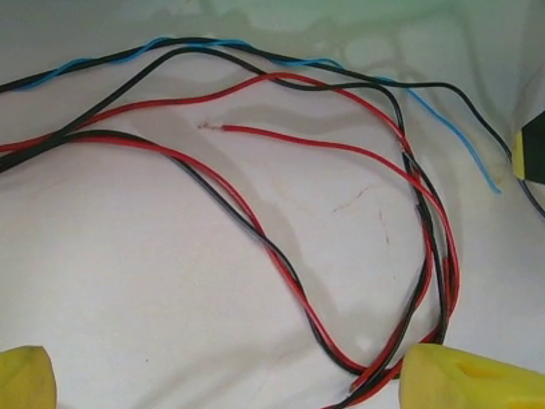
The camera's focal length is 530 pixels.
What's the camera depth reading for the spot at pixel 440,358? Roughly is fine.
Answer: Around 3 inches
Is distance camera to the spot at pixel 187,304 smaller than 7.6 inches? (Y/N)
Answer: N
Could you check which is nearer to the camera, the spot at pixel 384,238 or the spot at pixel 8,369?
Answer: The spot at pixel 8,369
